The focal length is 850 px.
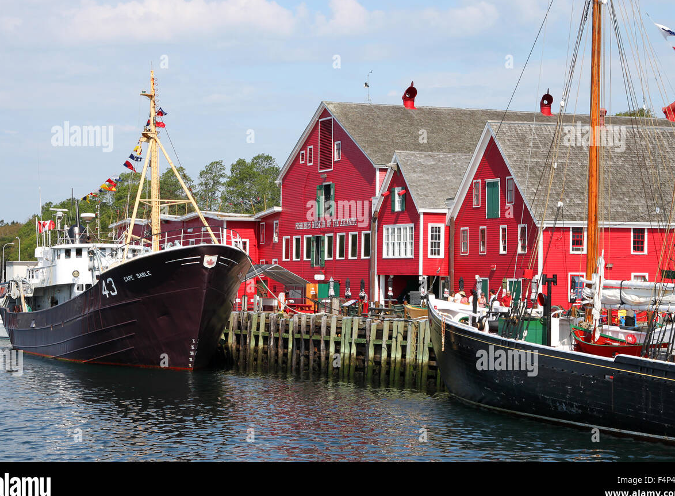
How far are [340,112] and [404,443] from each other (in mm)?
33078

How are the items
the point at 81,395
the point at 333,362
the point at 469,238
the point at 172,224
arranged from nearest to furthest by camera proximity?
the point at 81,395 → the point at 333,362 → the point at 469,238 → the point at 172,224

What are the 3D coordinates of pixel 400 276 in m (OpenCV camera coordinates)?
(3.45, 1.58, 46.83)

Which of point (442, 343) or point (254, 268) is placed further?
point (254, 268)

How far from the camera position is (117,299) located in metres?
33.4

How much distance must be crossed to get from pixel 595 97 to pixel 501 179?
1507cm

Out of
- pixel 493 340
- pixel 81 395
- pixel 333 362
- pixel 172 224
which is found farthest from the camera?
pixel 172 224

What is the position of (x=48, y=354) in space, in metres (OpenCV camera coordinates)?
(-13.69, 5.07, 40.53)

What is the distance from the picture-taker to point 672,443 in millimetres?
18627

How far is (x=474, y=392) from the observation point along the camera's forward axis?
24.1m

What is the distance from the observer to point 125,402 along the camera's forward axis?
26.2 meters

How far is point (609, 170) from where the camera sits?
39213 mm

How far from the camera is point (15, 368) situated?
3681 cm

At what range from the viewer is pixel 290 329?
122 feet

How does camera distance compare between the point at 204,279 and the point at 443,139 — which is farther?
the point at 443,139

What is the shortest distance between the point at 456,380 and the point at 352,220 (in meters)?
24.3

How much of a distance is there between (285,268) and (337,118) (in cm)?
1004

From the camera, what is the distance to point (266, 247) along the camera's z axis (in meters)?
57.0

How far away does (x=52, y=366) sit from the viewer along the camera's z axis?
36747mm

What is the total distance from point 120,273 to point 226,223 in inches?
998

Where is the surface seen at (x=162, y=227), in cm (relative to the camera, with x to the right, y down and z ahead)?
(-1312, -151, 6399)

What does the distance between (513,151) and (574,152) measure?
3174 mm

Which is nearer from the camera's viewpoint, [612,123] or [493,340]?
[493,340]
